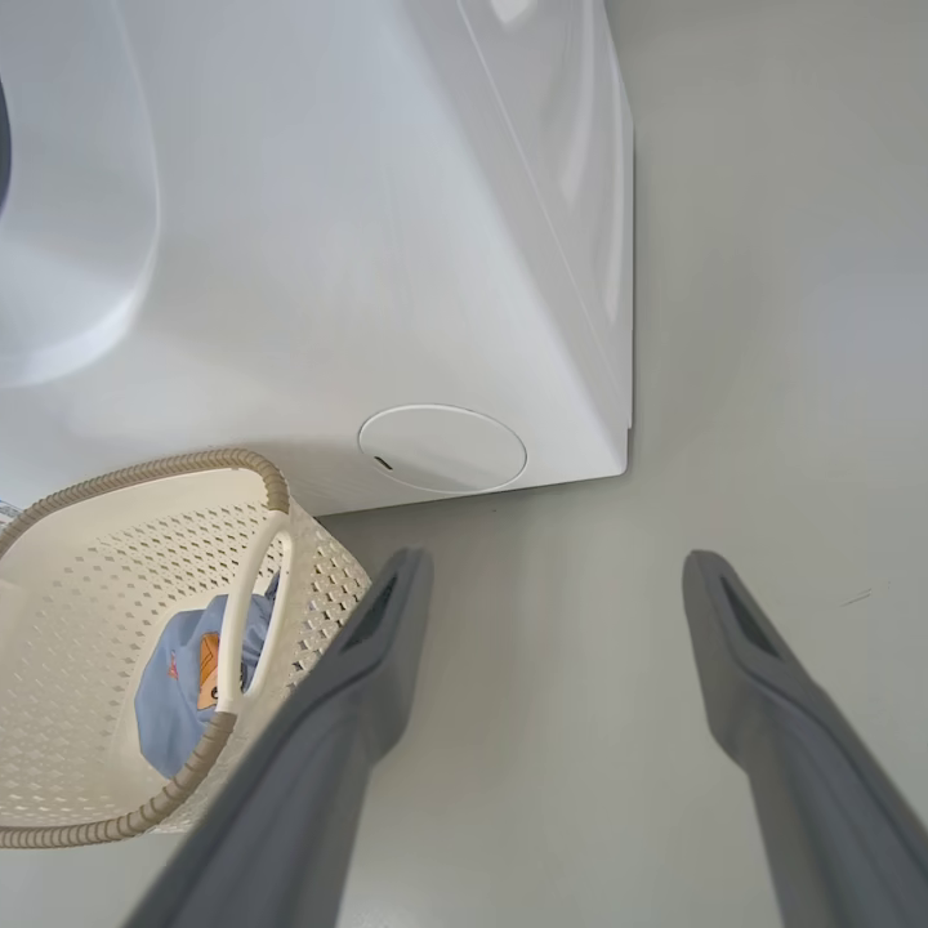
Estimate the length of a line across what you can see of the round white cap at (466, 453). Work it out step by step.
Physical size ≈ 11.3 cm
Opposite edges: (357, 435), (526, 463)
Size in the image = √((526 − 357)² + (463 − 435)²) = 171 px
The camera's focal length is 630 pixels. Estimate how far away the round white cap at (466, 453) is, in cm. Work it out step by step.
Depth = focal length × physical size / size in the image = 630 × 11.3 / 171 = 41.6 cm
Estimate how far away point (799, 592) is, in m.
0.362
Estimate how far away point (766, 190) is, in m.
0.533
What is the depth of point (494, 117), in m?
0.258
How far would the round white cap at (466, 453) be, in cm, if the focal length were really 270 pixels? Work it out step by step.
Depth = focal length × physical size / size in the image = 270 × 11.3 / 171 = 17.8 cm
